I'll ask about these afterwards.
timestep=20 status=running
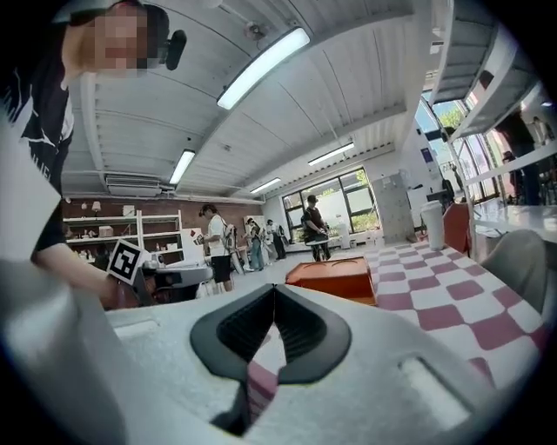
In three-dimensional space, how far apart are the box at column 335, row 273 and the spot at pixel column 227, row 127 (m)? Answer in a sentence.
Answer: From the box at column 335, row 273 to the spot at pixel column 227, row 127 it is 2.61 m.
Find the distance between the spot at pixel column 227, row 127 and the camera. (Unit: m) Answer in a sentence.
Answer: The distance between the lens and the spot at pixel column 227, row 127 is 1.96 m.
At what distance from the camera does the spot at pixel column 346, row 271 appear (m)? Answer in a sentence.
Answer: The distance between the lens and the spot at pixel column 346, row 271 is 0.33 m.
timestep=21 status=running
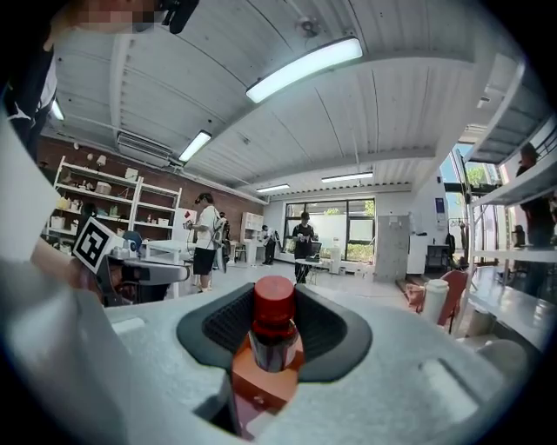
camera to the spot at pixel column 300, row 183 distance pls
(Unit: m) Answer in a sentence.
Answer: Along the camera's viewing axis, the spot at pixel column 300, row 183 is 4.48 m out.
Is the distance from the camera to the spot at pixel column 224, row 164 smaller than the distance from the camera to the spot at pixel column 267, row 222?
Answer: yes
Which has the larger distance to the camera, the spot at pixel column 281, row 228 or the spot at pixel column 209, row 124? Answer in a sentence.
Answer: When the spot at pixel column 281, row 228 and the spot at pixel column 209, row 124 are compared by camera distance, the farther is the spot at pixel column 281, row 228.
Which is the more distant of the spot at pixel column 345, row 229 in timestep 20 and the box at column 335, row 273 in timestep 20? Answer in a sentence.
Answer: From the camera's viewpoint, the farther of the spot at pixel column 345, row 229 in timestep 20 and the box at column 335, row 273 in timestep 20 is the spot at pixel column 345, row 229 in timestep 20.
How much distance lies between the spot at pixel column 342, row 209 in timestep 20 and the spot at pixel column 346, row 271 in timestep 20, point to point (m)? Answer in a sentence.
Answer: distance from the spot at pixel column 342, row 209 in timestep 20 to the spot at pixel column 346, row 271 in timestep 20 is roughly 4.85 m
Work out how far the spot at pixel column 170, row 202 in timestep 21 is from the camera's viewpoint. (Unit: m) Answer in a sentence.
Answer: The spot at pixel column 170, row 202 in timestep 21 is at a depth of 3.17 m.
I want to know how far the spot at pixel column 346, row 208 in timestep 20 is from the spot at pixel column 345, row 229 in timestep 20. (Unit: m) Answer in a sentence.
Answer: The vector from the spot at pixel column 346, row 208 in timestep 20 to the spot at pixel column 345, row 229 in timestep 20 has a length of 0.93 m.
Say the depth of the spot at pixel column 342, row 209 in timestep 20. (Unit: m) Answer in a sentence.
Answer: As far as I can tell, the spot at pixel column 342, row 209 in timestep 20 is 4.58 m from the camera.
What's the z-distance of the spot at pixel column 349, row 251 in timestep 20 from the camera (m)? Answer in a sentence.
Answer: The distance between the lens and the spot at pixel column 349, row 251 in timestep 20 is 3.52 m.
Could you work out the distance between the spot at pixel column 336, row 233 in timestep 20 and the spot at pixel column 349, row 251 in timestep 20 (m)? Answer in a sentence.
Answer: The actual distance between the spot at pixel column 336, row 233 in timestep 20 and the spot at pixel column 349, row 251 in timestep 20 is close to 1.30 m.
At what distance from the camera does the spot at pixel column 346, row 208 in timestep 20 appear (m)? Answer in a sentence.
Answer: The depth of the spot at pixel column 346, row 208 in timestep 20 is 4.47 m.
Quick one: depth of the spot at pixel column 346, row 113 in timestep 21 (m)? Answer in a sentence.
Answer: The spot at pixel column 346, row 113 in timestep 21 has a depth from the camera of 1.44 m.
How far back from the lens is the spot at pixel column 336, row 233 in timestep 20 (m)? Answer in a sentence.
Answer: The spot at pixel column 336, row 233 in timestep 20 is at a depth of 4.75 m.
